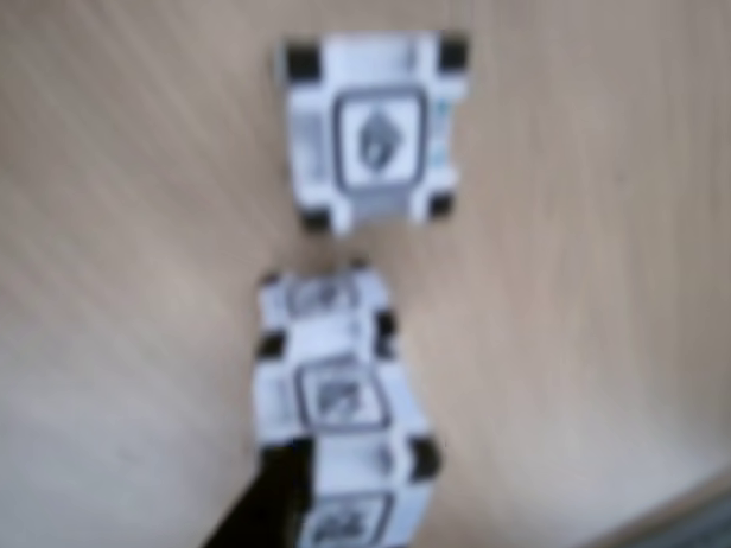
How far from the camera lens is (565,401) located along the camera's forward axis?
0.192 meters

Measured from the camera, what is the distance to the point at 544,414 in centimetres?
19.6

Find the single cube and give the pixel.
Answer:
(372, 132)

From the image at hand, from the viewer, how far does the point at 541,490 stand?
0.227 m

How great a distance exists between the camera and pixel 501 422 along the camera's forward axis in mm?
199

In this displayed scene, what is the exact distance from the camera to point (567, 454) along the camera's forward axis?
212 mm

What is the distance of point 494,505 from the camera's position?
234 mm

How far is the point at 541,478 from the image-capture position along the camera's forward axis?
0.221m

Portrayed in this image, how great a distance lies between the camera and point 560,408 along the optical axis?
0.638 feet
